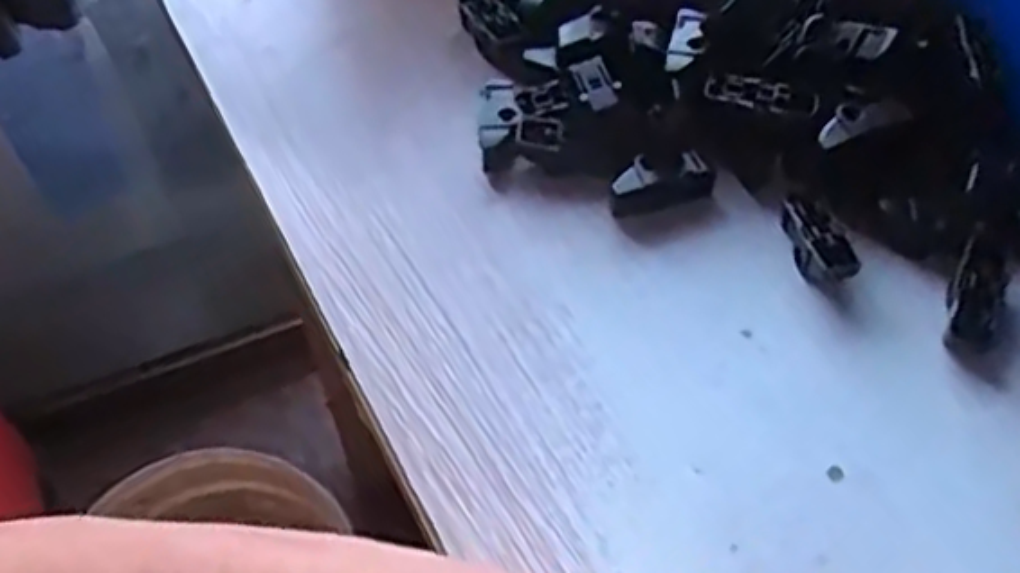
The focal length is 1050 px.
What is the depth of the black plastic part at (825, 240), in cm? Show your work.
Endpoints: (791, 194), (838, 283)
Real size ≈ 4.1 cm
Apparent size = √((838 − 791)² + (283 − 194)²) = 101 px
Depth = focal length × real size ÷ apparent size = 1050 × 4.1 ÷ 101 = 42.6 cm
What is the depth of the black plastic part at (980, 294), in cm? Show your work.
Endpoints: (992, 244), (957, 352)
Real size ≈ 4.4 cm
Apparent size = √((992 − 957)² + (352 − 244)²) = 114 px
Depth = focal length × real size ÷ apparent size = 1050 × 4.4 ÷ 114 = 40.5 cm
